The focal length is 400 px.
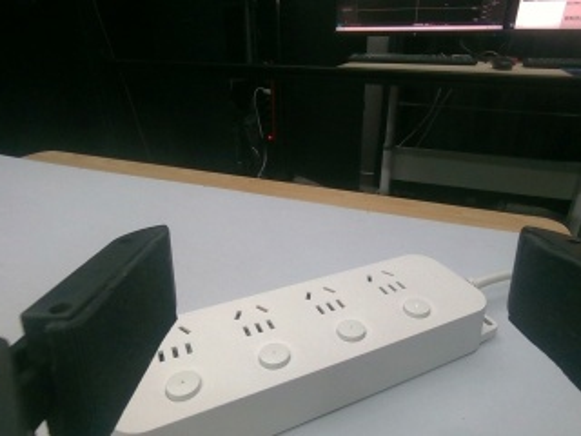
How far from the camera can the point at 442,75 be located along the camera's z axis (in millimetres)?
1097

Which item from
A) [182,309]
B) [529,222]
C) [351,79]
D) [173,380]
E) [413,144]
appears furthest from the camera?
[413,144]

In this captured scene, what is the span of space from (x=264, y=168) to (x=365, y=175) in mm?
551

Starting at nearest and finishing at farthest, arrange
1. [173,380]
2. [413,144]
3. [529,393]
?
[173,380] → [529,393] → [413,144]

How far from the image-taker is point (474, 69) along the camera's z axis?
47.92 inches

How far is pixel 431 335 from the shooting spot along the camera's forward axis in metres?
0.208

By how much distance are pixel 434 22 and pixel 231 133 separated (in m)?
0.928

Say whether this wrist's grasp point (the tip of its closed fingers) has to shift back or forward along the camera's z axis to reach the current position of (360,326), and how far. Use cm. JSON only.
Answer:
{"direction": "forward", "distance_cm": 9.2}

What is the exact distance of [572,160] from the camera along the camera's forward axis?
1773mm

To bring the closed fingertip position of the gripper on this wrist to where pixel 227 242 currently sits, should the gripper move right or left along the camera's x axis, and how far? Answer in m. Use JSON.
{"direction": "left", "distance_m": 0.067}

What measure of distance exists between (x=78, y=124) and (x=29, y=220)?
1.132 metres

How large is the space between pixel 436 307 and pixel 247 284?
0.136 meters

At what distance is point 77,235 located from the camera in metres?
0.369

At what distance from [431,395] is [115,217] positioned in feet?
1.103

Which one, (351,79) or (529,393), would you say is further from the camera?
(351,79)

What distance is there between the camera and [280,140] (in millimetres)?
2294

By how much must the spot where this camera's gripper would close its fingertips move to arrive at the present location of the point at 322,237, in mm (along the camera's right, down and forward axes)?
(19, 11, 255)

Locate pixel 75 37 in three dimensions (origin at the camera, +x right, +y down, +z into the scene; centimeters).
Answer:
(-72.1, -60.6, 132.5)

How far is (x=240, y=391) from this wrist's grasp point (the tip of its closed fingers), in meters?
0.094

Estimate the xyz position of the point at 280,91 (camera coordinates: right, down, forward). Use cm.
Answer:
(-5.5, -70.8, 221.2)

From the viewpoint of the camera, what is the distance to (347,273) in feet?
0.847

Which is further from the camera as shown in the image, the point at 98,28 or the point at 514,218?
the point at 98,28

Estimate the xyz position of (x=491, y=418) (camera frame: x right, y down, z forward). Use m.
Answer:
(0.099, 0.099, 0.191)

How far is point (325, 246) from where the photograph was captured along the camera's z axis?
1.154 ft

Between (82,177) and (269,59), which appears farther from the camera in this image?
(269,59)

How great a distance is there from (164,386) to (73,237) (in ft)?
0.809

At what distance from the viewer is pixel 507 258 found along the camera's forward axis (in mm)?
331
